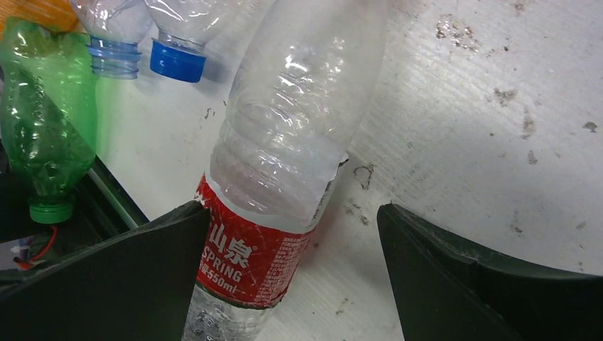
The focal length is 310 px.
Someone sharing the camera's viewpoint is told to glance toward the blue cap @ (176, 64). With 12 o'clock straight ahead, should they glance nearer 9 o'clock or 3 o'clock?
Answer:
9 o'clock
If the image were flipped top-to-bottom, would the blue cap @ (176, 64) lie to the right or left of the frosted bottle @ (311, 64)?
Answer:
Left
